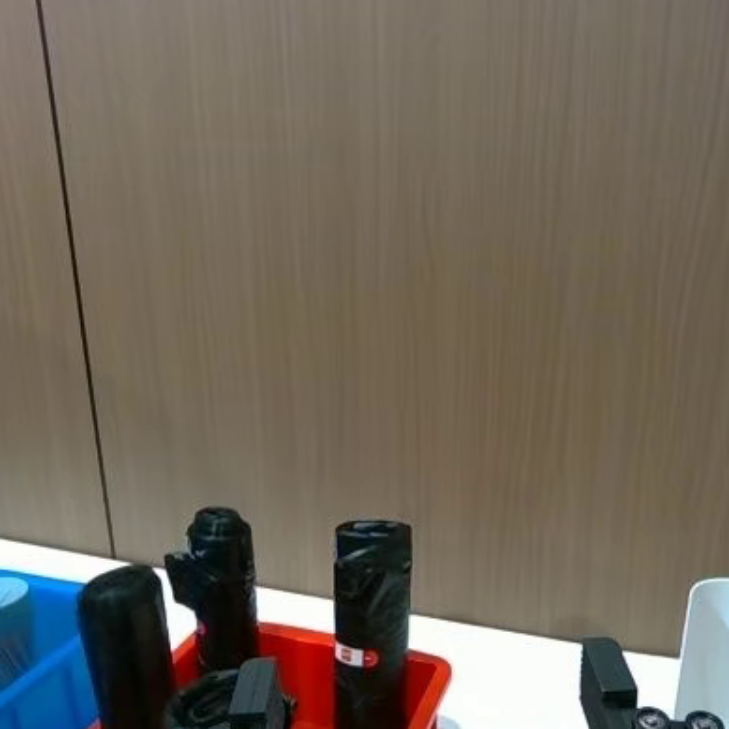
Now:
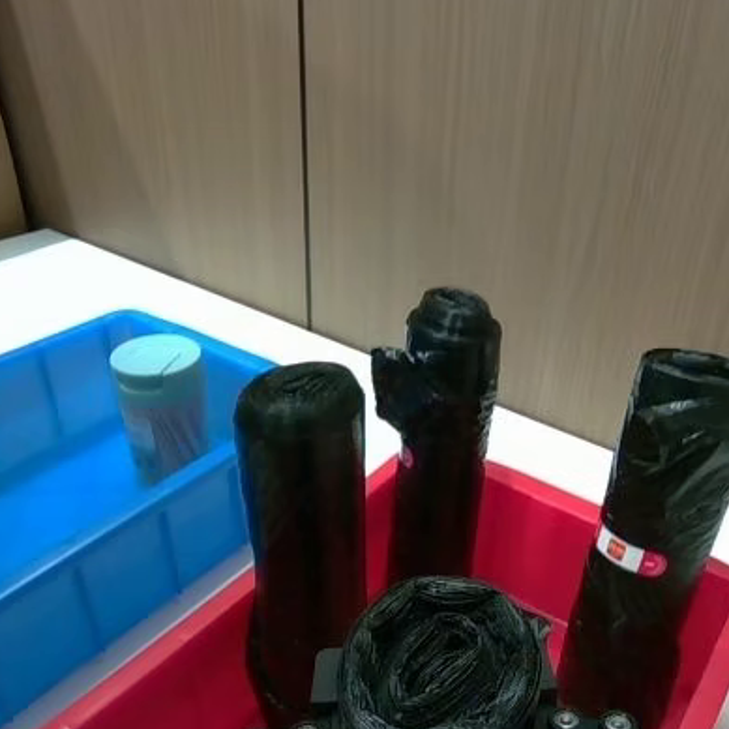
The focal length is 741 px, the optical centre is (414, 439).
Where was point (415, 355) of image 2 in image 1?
[194, 554]
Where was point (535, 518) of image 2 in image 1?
[300, 654]
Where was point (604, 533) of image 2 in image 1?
[337, 646]
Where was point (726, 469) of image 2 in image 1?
[397, 586]
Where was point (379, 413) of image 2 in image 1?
[176, 599]
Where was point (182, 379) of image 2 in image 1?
[15, 609]
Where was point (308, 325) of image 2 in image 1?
[112, 555]
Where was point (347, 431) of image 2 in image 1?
[153, 602]
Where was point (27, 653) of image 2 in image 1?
out of view
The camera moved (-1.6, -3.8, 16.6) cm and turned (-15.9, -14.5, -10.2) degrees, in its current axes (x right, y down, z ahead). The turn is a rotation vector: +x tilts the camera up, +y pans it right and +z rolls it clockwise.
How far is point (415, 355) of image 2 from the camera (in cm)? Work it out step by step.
Same point in image 1: (194, 554)
Lens distortion: small
Corrected for the turn = (194, 554) rotated by (15.9, 14.5, 10.2) degrees = (390, 324)
Shift in y = 324 - 355 = -31 px
Pixels from centre = 324 - 439 = -115 px
Depth = (focal length · move down - pixels from centre · move ahead) / shift = (741 · (-3.8) - (-115) · 16.6) / (-31) = (-2815.8 - (-1909)) / (-31) = -906.8 / (-31) = 29.3 cm
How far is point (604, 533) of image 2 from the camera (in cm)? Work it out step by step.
Same point in image 1: (337, 646)
Lens distortion: small
Corrected for the turn = (337, 646) rotated by (15.9, 14.5, 10.2) degrees = (509, 436)
Shift in y = 436 - 533 = -97 px
Pixels from centre = 436 - 439 = -3 px
Depth = (focal length · move down - pixels from centre · move ahead) / shift = (741 · (-3.8) - (-3) · 16.6) / (-97) = (-2815.8 - (-49.8)) / (-97) = -2766 / (-97) = 28.5 cm
